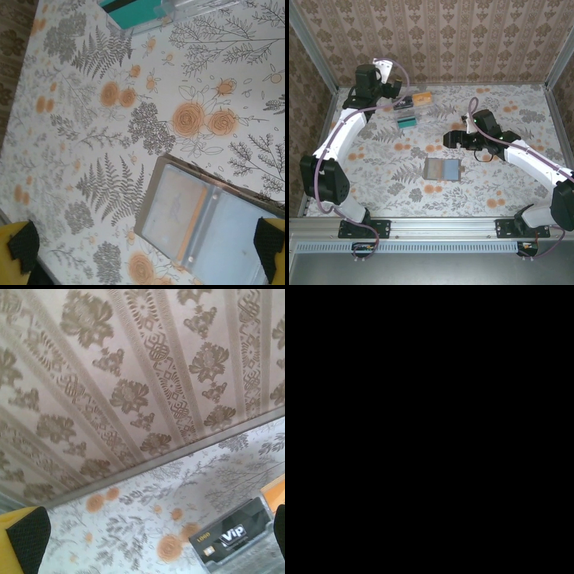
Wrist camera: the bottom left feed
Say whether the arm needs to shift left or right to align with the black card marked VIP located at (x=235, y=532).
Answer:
right
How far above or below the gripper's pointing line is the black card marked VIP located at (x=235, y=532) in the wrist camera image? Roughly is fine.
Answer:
down: 15 cm
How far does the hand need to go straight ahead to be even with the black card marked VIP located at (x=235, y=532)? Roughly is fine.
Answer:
roughly 12 cm
